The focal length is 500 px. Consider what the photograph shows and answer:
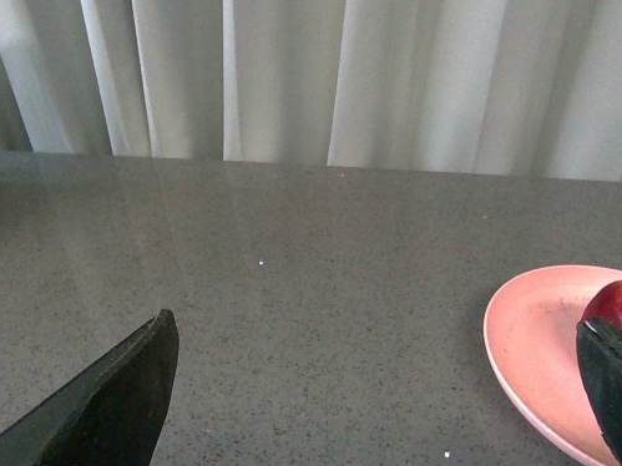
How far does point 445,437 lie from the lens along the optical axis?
34.8cm

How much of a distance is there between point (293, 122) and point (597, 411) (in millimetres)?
664

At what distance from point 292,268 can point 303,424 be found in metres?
0.192

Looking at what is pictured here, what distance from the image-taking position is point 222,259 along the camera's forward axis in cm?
53.9

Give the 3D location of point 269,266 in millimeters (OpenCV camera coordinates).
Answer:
(-43, 35, 528)

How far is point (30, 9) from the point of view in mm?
653

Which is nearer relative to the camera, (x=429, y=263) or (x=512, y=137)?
(x=429, y=263)

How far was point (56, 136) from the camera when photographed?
77.0cm

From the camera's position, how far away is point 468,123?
66.6cm

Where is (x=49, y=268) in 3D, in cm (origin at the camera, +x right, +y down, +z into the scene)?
(-27.7, 3.7, 53.4)

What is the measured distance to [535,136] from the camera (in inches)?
27.07

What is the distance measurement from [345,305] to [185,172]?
1.238 feet

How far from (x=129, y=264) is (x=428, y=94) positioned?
17.37 inches

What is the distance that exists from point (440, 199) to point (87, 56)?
0.541 metres

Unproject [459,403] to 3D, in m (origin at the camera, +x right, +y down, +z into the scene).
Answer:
(0.112, 0.128, 0.372)

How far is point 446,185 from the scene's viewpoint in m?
0.684

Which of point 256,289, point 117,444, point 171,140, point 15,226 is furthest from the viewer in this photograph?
point 171,140

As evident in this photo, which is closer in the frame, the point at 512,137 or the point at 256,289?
the point at 256,289

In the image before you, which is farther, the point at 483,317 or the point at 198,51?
the point at 198,51

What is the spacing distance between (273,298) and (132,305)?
13.4cm

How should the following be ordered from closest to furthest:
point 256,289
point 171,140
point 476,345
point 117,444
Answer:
1. point 117,444
2. point 476,345
3. point 256,289
4. point 171,140

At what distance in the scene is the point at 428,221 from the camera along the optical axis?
1.966ft

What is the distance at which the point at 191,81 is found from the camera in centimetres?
70.1
